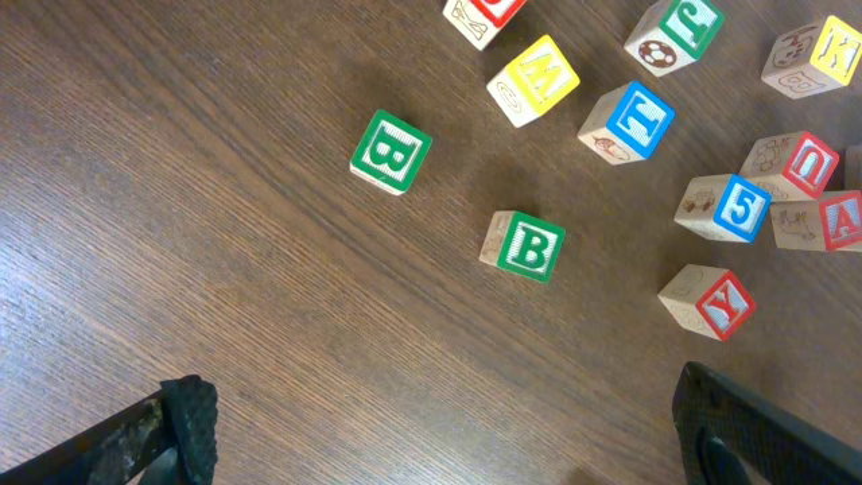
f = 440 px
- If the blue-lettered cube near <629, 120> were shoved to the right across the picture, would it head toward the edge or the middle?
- the edge
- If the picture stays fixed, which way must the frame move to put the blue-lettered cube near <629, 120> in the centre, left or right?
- right
